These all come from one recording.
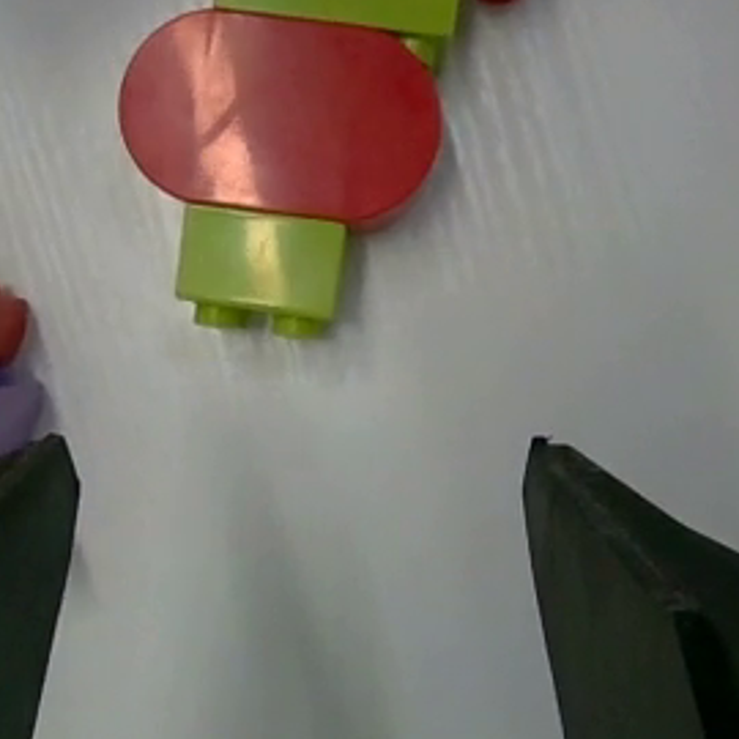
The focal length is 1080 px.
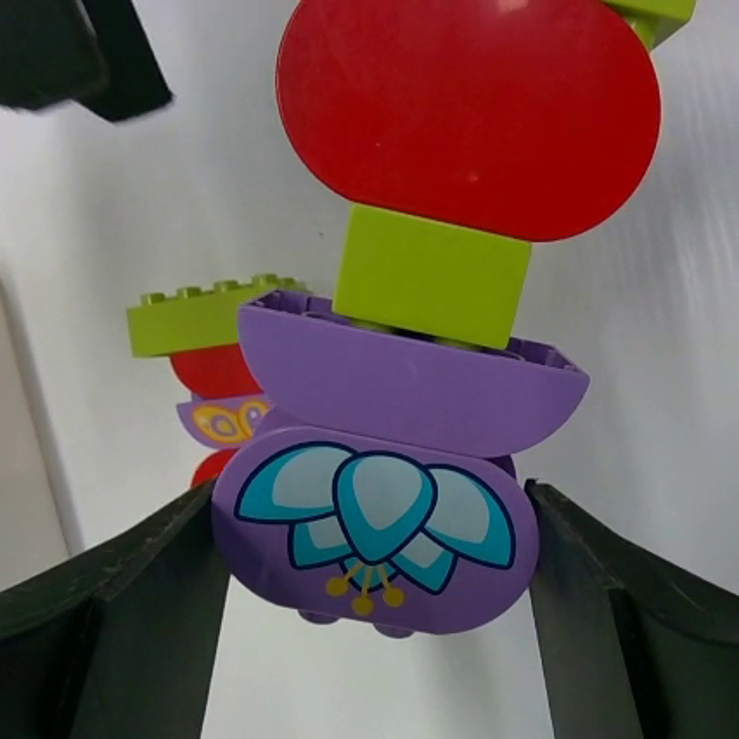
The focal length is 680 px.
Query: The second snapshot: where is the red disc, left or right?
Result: right
